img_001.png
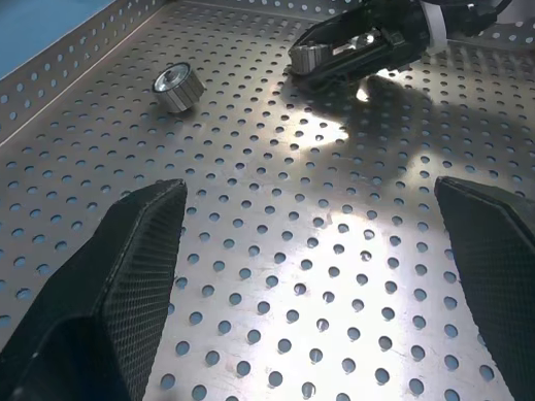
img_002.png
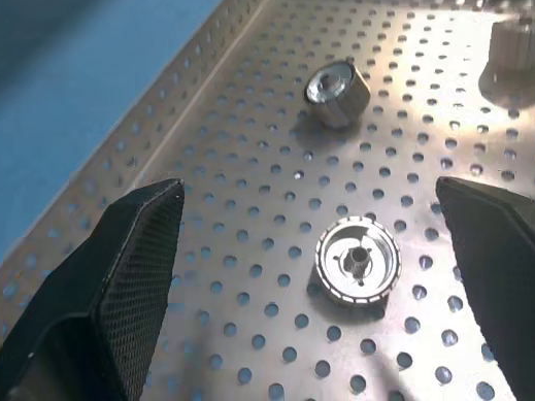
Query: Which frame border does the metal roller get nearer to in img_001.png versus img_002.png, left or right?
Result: Left.
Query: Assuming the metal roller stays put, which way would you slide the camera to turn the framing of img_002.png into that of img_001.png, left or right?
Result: Right.
